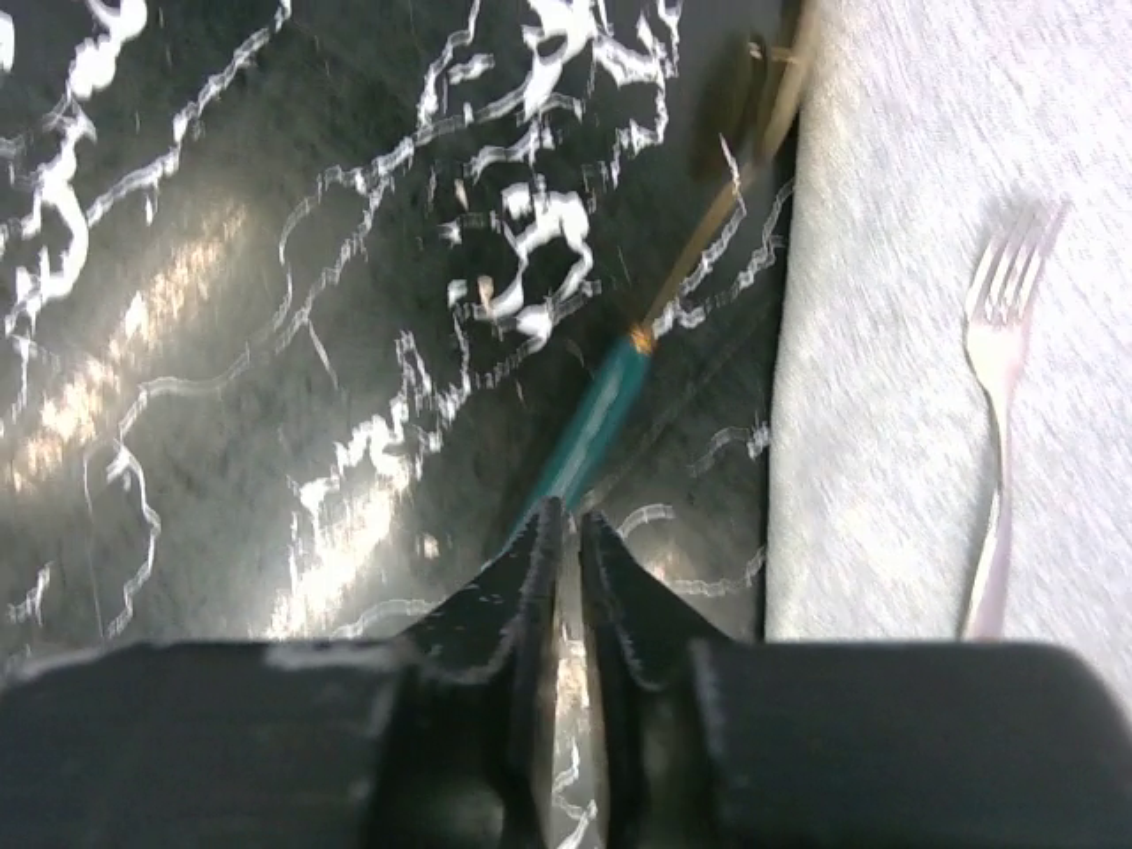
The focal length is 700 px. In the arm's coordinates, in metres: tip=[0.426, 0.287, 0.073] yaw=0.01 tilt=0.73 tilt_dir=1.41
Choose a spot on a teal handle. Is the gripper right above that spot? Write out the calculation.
Teal handle: pixel (591, 432)
Where the gripper would land: (536, 467)
Error right in the picture ~ 0.017 m
Error up in the picture ~ 0.011 m
Picture right, in the arm's axes = (cos(yaw), sin(yaw)) = (cos(0.01), sin(0.01)) = (1.000, 0.010)
Picture up, in the arm's axes = (-sin(yaw), cos(yaw)) = (-0.010, 1.000)
Move = error right * picture right + error up * picture up = 0.017 * (1.000, 0.010) + 0.011 * (-0.010, 1.000) = (0.017, 0.011) m
Goal = tip + move = (0.426, 0.287) + (0.017, 0.011) = (0.443, 0.298) m
Distance to move = sqrt(0.017**2 + 0.011**2) = 0.02025 m
Lined up (within 0.02 m)? 0.02025 >= 0.02, so no
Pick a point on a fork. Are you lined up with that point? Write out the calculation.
Fork: pixel (1000, 296)
Where the gripper would land: (536, 467)
Error right in the picture ~ 0.150 m
Error up in the picture ~ 0.051 m
Picture right, in the arm's axes = (cos(yaw), sin(yaw)) = (cos(0.01), sin(0.01)) = (1.000, 0.010)
Picture up, in the arm's axes = (-sin(yaw), cos(yaw)) = (-0.010, 1.000)
Move = error right * picture right + error up * picture up = 0.150 * (1.000, 0.010) + 0.051 * (-0.010, 1.000) = (0.149, 0.052) m
Goal = tip + move = (0.426, 0.287) + (0.149, 0.052) = (0.575, 0.339) m
Distance to move = sqrt(0.149**2 + 0.052**2) = 0.158 m
Lined up (within 0.02 m)? 0.158 >= 0.02, so no
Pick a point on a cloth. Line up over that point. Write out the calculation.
Cloth: pixel (957, 110)
Where the gripper would land: (536, 467)
Error right in the picture ~ 0.126 m
Error up in the picture ~ 0.105 m
Picture right, in the arm's axes = (cos(yaw), sin(yaw)) = (cos(0.01), sin(0.01)) = (1.000, 0.010)
Picture up, in the arm's axes = (-sin(yaw), cos(yaw)) = (-0.010, 1.000)
Move = error right * picture right + error up * picture up = 0.126 * (1.000, 0.010) + 0.105 * (-0.010, 1.000) = (0.125, 0.106) m
Goal = tip + move = (0.426, 0.287) + (0.125, 0.106) = (0.551, 0.393) m
Distance to move = sqrt(0.125**2 + 0.106**2) = 0.164 m
Lined up before moving (within 0.02 m)? 0.164 >= 0.02, so no
